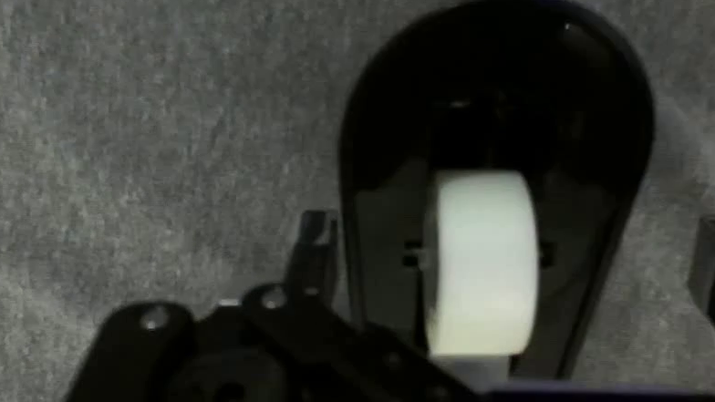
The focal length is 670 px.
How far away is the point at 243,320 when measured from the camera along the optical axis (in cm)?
11.3

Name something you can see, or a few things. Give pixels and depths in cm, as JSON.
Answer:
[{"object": "black masking tape dispenser", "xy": [506, 61], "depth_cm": 17.1}]

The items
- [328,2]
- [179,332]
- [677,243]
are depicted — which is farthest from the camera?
[677,243]

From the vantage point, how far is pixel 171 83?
0.195 metres

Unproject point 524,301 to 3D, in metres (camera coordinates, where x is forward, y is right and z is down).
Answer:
(0.160, 0.040, 0.024)

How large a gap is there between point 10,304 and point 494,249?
0.511 feet

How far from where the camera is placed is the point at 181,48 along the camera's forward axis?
19.1 centimetres

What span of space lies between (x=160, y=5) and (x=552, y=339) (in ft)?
0.498

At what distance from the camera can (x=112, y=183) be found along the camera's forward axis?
0.206 metres

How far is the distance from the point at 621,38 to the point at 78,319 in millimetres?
188

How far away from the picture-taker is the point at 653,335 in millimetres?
221

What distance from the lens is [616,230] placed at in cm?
19.2

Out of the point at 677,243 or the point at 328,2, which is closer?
the point at 328,2

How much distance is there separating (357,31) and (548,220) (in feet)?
0.251

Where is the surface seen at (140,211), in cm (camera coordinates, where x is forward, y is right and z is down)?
(20.9, -6.6, 0.3)

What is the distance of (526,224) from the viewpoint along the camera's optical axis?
0.163 m

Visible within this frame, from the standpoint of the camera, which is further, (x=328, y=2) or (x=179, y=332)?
(x=328, y=2)

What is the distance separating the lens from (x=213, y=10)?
187mm
